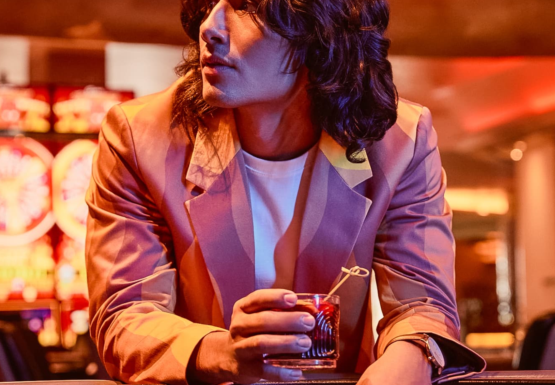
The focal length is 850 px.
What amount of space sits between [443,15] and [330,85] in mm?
5434

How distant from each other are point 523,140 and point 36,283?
328 inches

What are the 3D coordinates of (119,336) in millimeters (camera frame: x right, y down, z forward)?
(-214, 195, 1147)

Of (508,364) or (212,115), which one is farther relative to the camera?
(508,364)

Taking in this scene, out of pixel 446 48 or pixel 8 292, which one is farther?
pixel 446 48

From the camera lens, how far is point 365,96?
1.33 meters

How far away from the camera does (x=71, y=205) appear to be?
6.02 meters

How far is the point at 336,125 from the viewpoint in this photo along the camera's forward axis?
1.30m

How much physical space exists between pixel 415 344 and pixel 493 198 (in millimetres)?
14955

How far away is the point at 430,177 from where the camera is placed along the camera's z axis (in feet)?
4.44

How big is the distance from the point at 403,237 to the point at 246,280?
25cm

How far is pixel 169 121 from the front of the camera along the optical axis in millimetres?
1331

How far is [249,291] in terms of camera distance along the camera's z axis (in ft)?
4.21

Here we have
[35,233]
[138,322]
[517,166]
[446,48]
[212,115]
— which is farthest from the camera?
[517,166]

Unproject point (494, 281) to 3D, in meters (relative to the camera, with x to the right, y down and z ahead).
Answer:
(4.40, 1.82, 17.43)

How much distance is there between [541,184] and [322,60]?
11.5 metres

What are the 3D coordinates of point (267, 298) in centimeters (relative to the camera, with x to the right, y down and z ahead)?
(-1, 11, 89)

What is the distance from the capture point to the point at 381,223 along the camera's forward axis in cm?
135

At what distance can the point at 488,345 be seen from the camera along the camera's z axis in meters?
13.9

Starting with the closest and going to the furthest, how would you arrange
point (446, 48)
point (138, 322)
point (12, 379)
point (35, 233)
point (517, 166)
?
1. point (138, 322)
2. point (12, 379)
3. point (35, 233)
4. point (446, 48)
5. point (517, 166)

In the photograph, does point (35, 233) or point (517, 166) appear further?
point (517, 166)

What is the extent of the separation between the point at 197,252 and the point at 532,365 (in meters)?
1.59

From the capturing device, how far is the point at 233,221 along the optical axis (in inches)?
49.8
